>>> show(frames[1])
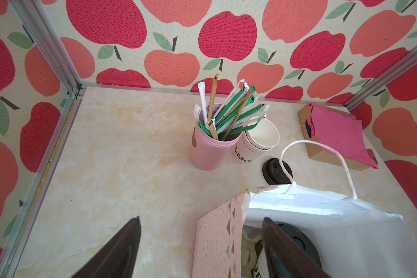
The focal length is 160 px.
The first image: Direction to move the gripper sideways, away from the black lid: left.
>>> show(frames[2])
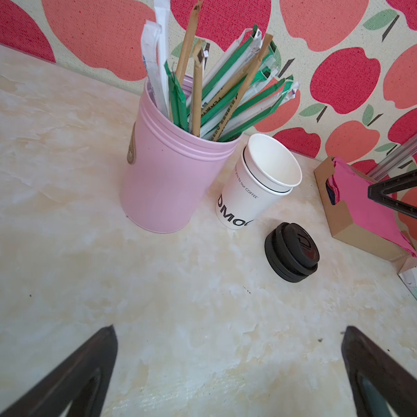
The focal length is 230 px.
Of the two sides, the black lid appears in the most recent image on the right.
